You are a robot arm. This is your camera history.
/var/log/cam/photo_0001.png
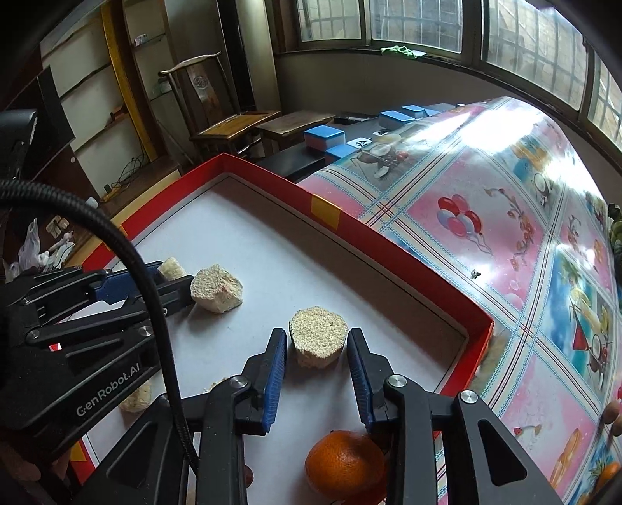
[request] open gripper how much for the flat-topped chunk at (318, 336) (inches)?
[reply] 1.1
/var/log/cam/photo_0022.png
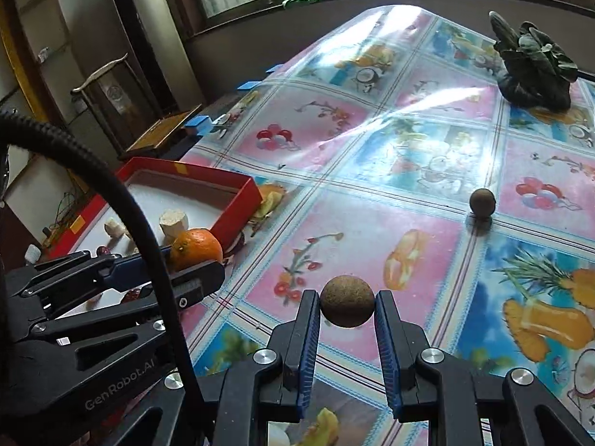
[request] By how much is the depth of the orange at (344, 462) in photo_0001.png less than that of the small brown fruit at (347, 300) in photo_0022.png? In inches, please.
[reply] 1.7
